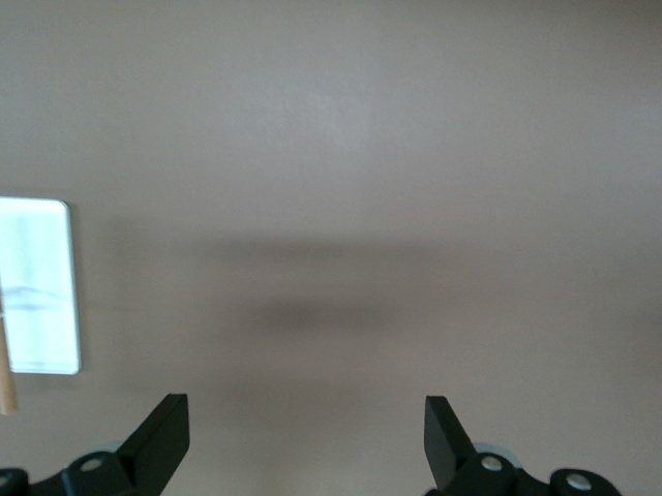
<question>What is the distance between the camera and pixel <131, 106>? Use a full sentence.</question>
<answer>The distance from the camera to pixel <131, 106> is 0.49 meters.</answer>
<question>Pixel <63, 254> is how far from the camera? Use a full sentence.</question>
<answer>From the lens, pixel <63, 254> is about 0.52 meters away.</answer>
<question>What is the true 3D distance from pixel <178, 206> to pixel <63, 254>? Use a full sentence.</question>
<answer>The actual distance between pixel <178, 206> and pixel <63, 254> is close to 0.17 meters.</answer>
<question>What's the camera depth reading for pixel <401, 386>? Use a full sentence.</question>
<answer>The picture puts pixel <401, 386> at a depth of 0.58 meters.</answer>
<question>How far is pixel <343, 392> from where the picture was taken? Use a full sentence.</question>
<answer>Measured from the camera, pixel <343, 392> is 0.58 meters away.</answer>
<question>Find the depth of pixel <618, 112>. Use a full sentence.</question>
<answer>The distance between the camera and pixel <618, 112> comes out to 0.51 meters.</answer>
